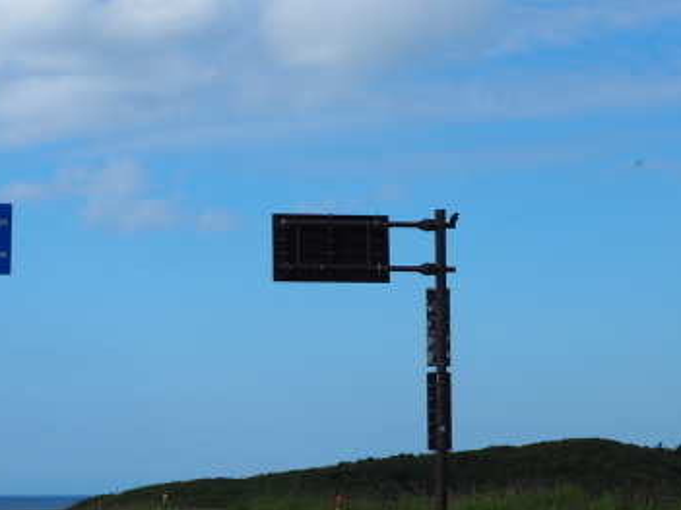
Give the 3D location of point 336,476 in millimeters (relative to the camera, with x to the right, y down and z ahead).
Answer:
(-220, 13041, 70622)

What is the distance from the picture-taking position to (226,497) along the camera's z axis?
212ft

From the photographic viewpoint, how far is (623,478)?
60.0 meters

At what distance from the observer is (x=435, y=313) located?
24.2 meters

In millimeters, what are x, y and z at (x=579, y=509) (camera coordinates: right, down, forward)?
(4206, 4506, 21517)

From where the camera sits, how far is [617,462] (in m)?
66.6

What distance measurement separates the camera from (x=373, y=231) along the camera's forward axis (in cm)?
2392

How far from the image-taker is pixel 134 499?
68.9 meters

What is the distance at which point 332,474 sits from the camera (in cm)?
7210

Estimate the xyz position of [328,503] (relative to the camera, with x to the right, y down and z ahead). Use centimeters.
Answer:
(-30, 655, 3152)

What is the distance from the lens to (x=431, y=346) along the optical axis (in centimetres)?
2433

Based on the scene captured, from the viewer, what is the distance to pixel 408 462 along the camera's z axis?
76490mm
